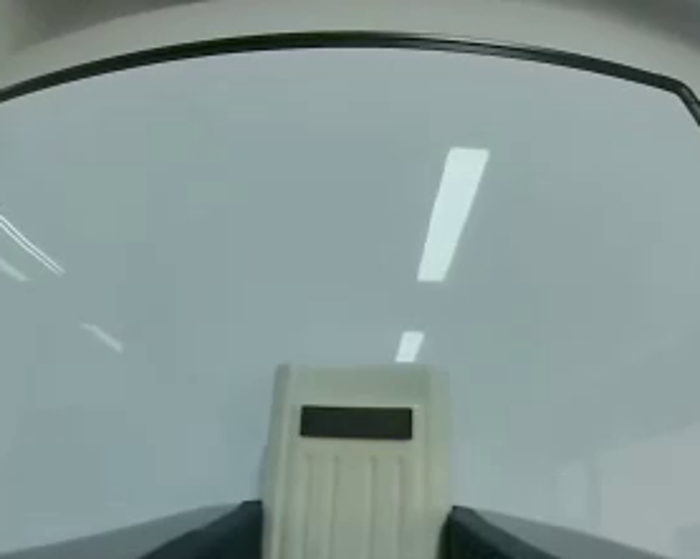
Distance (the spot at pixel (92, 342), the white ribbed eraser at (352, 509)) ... 13.5 centimeters
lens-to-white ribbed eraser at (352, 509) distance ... 9.0 centimeters
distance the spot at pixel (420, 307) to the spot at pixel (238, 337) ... 7.5 centimeters
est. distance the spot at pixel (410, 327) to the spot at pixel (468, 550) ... 8.8 centimeters
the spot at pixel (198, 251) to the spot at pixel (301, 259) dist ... 5.0 centimeters
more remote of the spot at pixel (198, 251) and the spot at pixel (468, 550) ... the spot at pixel (198, 251)
